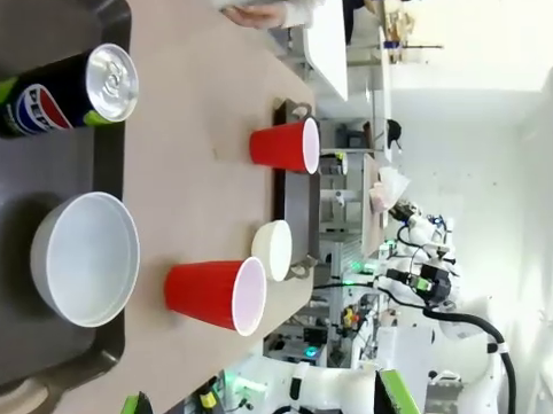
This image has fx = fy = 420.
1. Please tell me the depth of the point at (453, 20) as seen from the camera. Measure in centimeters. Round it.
357cm
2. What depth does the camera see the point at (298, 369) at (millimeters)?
989mm
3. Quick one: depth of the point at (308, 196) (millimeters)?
1098mm
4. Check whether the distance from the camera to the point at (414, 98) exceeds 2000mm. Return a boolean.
true
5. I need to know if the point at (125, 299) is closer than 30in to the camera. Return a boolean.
true
